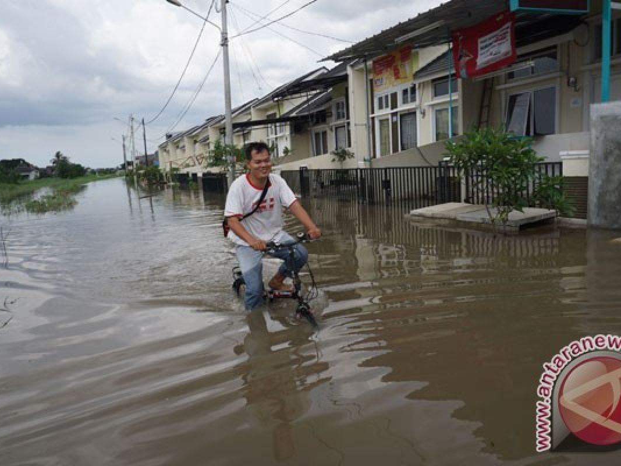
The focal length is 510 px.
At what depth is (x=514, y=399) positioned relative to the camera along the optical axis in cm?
320

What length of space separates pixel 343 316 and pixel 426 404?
6.72 feet

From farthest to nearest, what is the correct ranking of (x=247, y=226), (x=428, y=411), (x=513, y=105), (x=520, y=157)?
(x=513, y=105) > (x=520, y=157) > (x=247, y=226) > (x=428, y=411)

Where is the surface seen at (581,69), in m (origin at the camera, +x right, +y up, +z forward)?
(6.88, 4.15, 12.78)

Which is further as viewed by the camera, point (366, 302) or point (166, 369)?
point (366, 302)

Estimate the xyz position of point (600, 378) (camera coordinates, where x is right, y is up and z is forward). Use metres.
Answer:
(1.42, -0.71, 2.46)

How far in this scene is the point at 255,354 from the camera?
441cm

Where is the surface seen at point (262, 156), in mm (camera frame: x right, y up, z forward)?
(-469, 754, 5016)

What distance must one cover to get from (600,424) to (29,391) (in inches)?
157

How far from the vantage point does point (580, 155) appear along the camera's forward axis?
9188 mm

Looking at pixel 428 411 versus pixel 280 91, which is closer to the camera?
pixel 428 411

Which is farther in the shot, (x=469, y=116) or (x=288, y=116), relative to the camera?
(x=288, y=116)

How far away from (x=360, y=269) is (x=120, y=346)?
3594 mm

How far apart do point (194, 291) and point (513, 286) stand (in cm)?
404

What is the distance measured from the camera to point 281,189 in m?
5.36

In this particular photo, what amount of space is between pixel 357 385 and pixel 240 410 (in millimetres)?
834

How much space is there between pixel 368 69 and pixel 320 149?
1087 cm

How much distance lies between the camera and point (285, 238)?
5515 mm

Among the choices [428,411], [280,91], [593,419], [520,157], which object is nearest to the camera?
[593,419]

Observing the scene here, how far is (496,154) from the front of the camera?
8.95 meters

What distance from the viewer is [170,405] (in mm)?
3576

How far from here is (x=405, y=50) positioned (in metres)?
15.6

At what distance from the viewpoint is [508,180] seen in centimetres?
885
